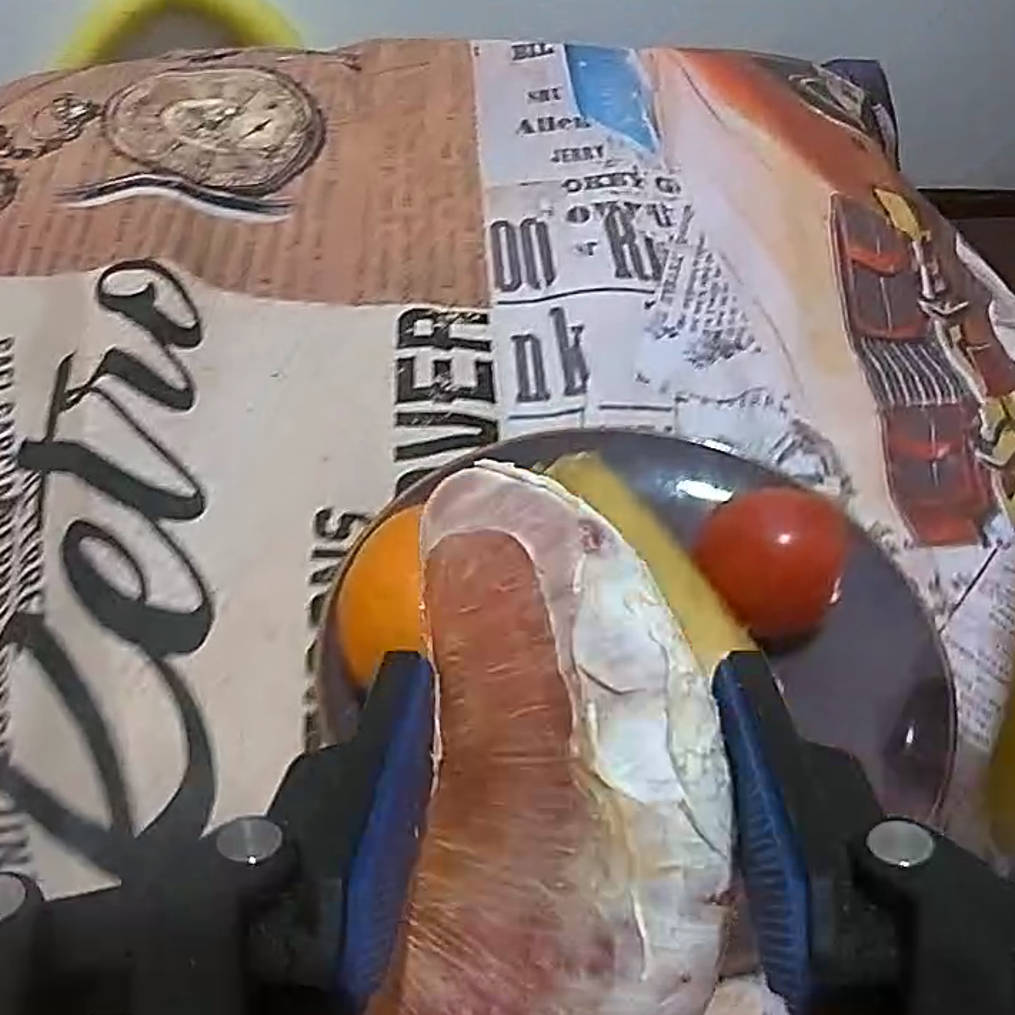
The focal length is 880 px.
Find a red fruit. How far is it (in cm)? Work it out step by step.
Position in the image: (773, 553)
Edge pixels: (738, 496), (824, 615)
Size in pixels = √((824 − 738)² + (615 − 496)²) = 147 px
Real size ≈ 4.6 cm
Distance from the camera = focal length × real size / size in pixels = 880 × 4.6 / 147 = 27.5 cm
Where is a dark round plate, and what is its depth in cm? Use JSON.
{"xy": [867, 681], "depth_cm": 26.6}
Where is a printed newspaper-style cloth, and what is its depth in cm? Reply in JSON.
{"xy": [3, 578], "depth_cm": 24.9}
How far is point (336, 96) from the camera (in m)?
0.487
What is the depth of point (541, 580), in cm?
11.7
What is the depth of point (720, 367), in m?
0.379
